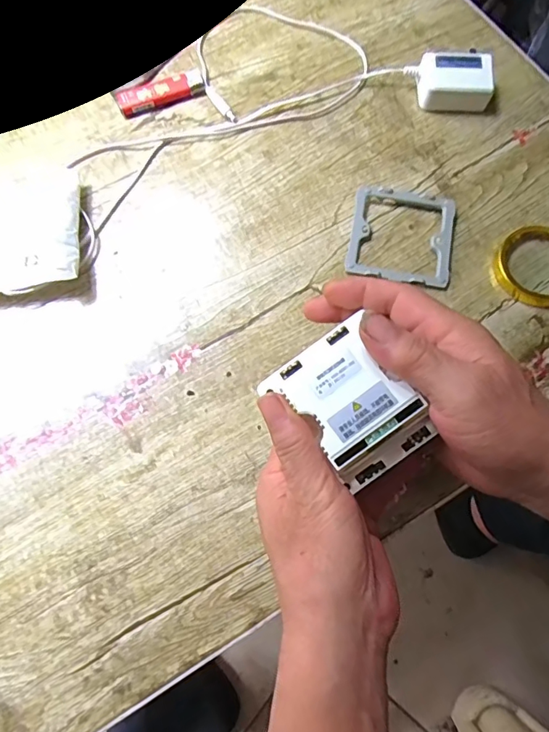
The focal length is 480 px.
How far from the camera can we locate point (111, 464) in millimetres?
345

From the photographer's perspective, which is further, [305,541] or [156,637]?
[156,637]

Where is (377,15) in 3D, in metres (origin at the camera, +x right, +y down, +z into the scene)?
(0.106, -0.361, 0.490)

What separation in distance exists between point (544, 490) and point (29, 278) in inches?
14.92

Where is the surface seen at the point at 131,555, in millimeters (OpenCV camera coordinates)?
(-98, 130, 326)

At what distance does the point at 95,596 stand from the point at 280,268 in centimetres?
27.7

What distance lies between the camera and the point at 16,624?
1.028 feet

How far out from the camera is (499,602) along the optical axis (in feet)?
2.47

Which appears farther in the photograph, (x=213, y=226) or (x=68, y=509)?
(x=213, y=226)

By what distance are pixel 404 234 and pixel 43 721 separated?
0.43 m

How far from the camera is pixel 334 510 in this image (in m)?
0.24

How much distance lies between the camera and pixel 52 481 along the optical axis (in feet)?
1.12

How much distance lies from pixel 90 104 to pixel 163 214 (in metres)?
0.15

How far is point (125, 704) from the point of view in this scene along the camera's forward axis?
0.30 m

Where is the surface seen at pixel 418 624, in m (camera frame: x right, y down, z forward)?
(0.224, 0.402, 0.741)

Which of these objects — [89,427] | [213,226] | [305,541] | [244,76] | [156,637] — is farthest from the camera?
[244,76]

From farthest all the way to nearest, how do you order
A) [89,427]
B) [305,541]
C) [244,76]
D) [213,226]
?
[244,76]
[213,226]
[89,427]
[305,541]

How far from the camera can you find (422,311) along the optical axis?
0.27 metres

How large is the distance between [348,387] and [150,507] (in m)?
0.17

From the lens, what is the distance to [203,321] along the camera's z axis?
379mm

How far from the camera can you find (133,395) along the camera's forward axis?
361 millimetres

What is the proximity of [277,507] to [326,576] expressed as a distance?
0.04 metres

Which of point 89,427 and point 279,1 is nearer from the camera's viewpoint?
point 89,427
